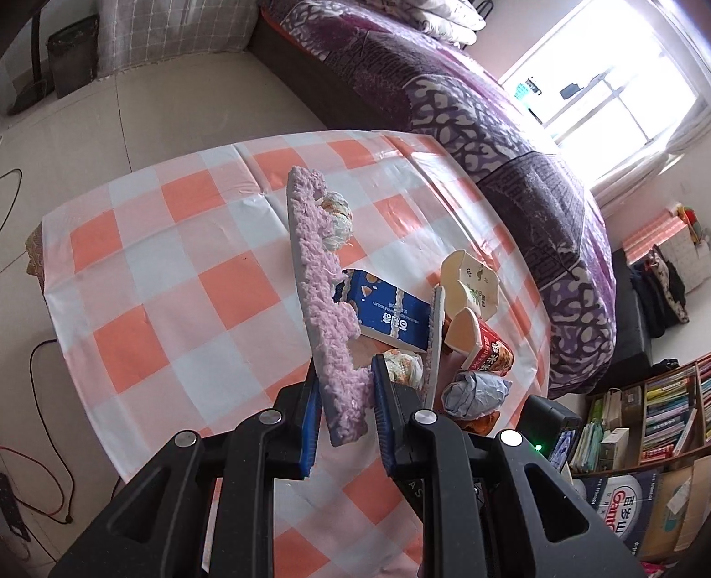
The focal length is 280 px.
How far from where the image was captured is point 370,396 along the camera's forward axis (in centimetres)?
10.7

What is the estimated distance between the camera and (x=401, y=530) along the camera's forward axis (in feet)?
0.649

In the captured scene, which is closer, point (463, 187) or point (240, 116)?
point (463, 187)

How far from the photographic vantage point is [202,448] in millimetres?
63

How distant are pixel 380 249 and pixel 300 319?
128 mm

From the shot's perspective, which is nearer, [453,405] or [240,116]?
[453,405]

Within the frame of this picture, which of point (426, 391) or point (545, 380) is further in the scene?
point (545, 380)

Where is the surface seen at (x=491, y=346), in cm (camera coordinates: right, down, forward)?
(14.0, 5.8, 25.9)

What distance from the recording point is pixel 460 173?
498 mm

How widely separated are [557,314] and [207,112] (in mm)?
1043

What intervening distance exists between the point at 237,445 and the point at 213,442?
0.047 ft

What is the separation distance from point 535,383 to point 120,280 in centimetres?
53.1

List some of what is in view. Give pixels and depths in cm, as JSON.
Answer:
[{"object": "purple-covered bed", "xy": [490, 130], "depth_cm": 50.0}, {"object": "tabletop", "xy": [139, 276], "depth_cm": 18.7}, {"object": "pink fuzzy foam strip", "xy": [317, 285], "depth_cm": 11.0}]

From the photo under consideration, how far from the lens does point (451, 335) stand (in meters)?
0.277

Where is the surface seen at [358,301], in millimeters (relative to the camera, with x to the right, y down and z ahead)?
(3, 11, 253)

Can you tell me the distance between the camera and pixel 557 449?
10.4 cm

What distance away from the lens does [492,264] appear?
15.58 inches

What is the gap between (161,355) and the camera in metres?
0.177
